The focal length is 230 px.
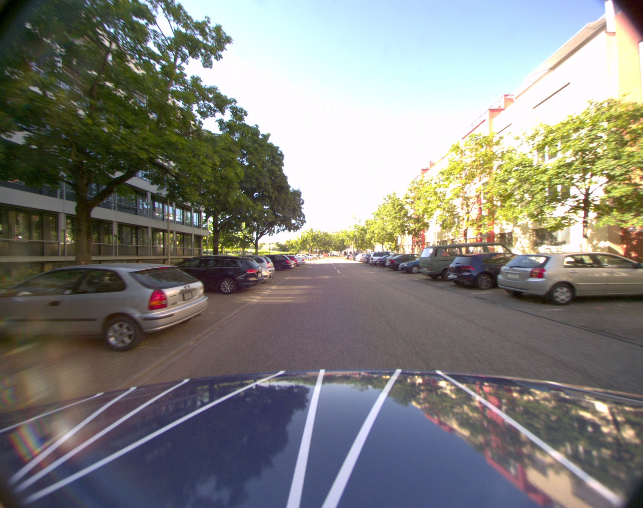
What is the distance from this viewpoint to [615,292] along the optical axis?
599cm

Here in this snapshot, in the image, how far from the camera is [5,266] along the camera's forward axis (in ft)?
43.0

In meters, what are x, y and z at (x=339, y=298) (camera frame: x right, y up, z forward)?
(0.63, -1.55, 8.27)

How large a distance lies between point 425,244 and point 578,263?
113ft

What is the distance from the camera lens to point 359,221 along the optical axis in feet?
192

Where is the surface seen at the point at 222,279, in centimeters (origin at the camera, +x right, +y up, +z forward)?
(-376, -85, 849)

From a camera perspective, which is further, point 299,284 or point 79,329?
point 299,284

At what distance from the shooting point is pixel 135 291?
3714 millimetres

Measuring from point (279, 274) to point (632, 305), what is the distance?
54.8 ft

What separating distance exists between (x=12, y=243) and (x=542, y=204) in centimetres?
3029

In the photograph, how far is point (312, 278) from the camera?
1528 cm

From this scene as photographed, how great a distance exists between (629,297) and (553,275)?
2034mm

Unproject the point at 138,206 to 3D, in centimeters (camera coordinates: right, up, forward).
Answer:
(-1840, 500, 2254)

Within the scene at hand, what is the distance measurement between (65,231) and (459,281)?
23826 mm

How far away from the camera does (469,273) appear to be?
8823 mm

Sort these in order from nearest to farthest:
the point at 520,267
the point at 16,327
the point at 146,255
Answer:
the point at 16,327 < the point at 520,267 < the point at 146,255

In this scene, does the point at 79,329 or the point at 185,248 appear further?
the point at 185,248

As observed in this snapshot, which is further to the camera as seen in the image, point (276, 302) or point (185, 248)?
point (185, 248)

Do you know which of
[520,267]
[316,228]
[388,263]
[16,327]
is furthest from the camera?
[316,228]

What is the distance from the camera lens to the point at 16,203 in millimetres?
12776

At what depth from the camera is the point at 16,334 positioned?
3.49 metres

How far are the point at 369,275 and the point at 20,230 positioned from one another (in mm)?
22541

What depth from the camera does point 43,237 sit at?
14972 millimetres
